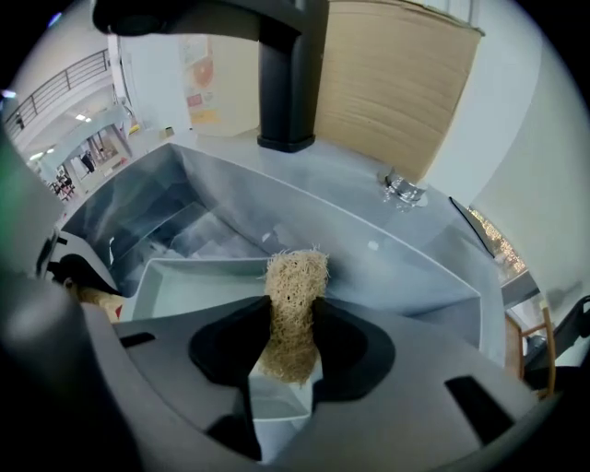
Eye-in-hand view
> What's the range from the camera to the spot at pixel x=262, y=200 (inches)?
~4.7 inches
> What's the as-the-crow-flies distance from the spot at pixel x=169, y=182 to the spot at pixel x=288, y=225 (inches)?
~10.2 inches
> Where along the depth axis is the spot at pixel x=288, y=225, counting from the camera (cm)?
~12.1 centimeters
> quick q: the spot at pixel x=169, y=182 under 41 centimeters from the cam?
Yes
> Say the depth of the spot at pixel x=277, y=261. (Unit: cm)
~10.7 centimeters
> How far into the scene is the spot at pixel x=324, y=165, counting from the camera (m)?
~0.112 meters
